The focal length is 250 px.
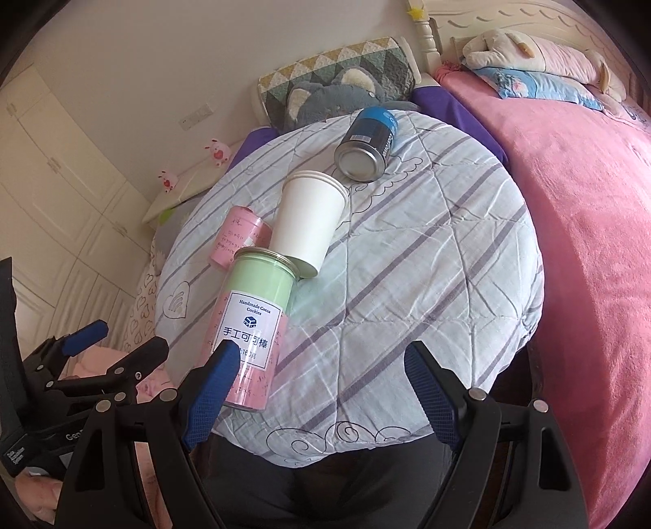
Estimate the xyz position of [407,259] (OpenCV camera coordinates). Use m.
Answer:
(0.078, -0.018, 0.219)

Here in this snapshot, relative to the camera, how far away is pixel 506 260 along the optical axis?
0.590 ft

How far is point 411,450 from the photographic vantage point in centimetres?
27.5

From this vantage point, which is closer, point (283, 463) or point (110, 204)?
point (283, 463)

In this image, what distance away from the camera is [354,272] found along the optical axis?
237mm

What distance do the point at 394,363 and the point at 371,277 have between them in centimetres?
8.2

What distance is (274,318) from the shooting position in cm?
19.7

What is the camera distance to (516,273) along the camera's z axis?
0.173 meters

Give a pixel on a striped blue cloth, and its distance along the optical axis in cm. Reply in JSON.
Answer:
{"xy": [407, 285], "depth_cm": 20.6}

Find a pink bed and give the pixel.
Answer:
(590, 204)

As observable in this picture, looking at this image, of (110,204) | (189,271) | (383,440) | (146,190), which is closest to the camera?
(383,440)

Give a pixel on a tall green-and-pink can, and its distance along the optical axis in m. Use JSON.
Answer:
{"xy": [254, 330], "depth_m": 0.183}

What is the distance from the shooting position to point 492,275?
0.586 feet

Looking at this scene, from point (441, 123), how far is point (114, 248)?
2093mm

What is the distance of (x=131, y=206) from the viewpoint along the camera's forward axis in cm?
157.1

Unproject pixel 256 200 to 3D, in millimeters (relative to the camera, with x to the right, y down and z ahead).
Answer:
(-103, -126, 378)

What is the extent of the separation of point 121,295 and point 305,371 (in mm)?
1972

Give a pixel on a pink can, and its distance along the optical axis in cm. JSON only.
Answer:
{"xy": [238, 240], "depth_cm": 25.4}

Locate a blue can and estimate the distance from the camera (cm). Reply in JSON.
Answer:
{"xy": [370, 140], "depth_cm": 25.6}

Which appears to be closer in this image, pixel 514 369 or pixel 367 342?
pixel 367 342

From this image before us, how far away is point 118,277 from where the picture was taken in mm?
1454

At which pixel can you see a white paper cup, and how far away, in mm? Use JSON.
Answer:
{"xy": [309, 222], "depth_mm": 228}

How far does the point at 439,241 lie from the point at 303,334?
15.2 cm
